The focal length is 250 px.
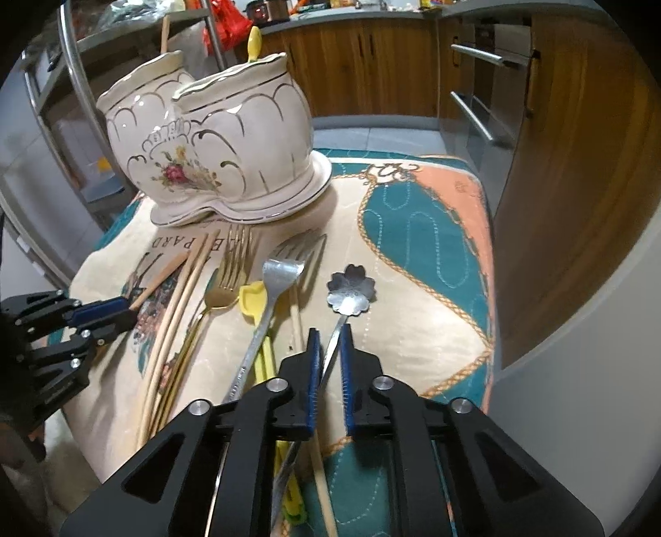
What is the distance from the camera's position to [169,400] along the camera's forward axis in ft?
0.370

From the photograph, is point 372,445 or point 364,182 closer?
point 372,445

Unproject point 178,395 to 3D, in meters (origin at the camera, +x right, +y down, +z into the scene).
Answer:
(-0.088, 0.071, 0.116)

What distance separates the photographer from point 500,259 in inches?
20.61

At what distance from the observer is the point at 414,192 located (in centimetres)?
18.7

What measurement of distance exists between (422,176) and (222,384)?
0.213m

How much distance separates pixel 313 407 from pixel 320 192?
0.459ft

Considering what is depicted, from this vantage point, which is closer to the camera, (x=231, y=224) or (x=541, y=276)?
(x=231, y=224)

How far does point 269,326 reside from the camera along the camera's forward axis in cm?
13.0

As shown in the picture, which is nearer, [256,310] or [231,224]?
[256,310]

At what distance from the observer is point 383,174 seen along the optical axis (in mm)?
208

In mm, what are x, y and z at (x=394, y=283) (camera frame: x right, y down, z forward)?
(36, 6, 142)

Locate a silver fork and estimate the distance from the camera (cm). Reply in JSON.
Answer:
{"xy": [285, 269], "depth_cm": 13.9}

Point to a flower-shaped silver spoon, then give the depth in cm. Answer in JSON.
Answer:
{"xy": [351, 291], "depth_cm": 14.2}

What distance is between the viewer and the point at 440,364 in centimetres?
11.0

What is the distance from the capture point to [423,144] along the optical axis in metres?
1.222

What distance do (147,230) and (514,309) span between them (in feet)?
2.085

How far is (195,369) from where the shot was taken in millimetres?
126

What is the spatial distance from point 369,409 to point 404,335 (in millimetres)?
58
